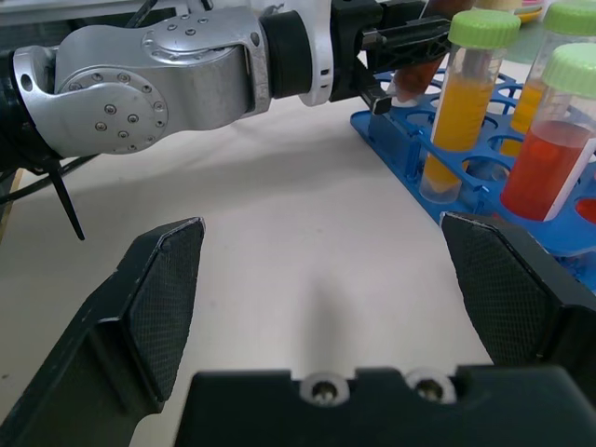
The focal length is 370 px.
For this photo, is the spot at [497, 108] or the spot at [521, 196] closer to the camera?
The closer one is the spot at [521, 196].
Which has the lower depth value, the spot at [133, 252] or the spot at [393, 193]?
the spot at [133, 252]
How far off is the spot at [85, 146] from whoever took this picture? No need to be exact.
The spot at [85, 146] sits about 195 mm away.
